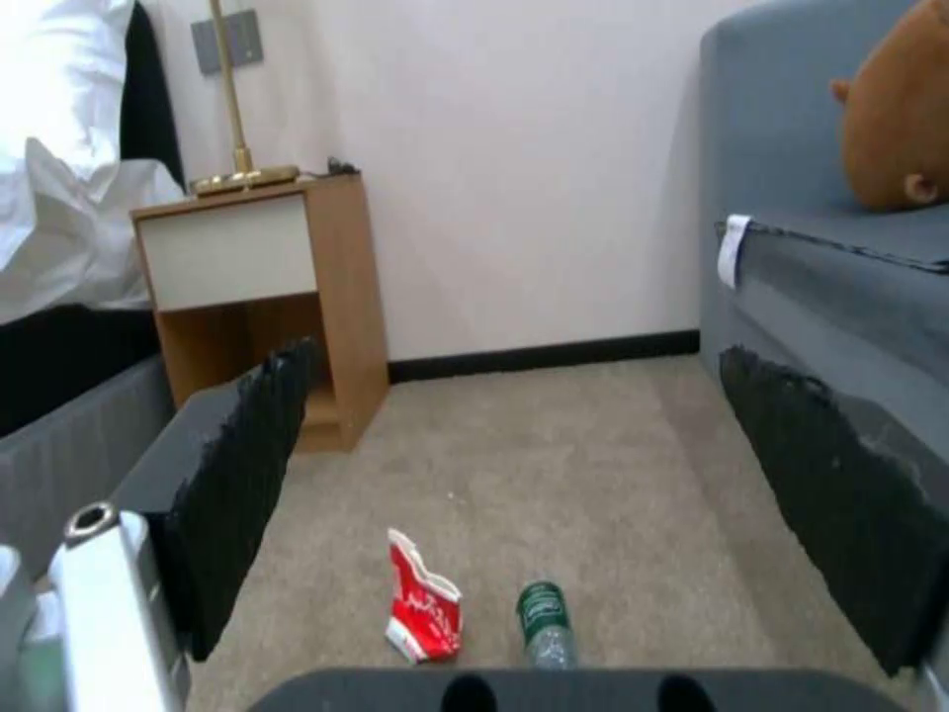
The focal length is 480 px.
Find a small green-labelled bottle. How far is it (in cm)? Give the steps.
Position in the image: (545, 621)
Edge pixels: (522, 630), (570, 622)
Apparent size = √((570 - 522)² + (630 - 622)²) = 49 px
Actual size ≈ 5.4 cm
Distance from the camera = focal length · actual size / apparent size = 480 · 5.4 / 49 = 52.9 cm
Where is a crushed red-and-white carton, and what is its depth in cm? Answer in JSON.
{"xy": [423, 611], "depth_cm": 62.4}
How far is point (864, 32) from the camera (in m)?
0.907
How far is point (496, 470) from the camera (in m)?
0.928
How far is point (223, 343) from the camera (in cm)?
122.6
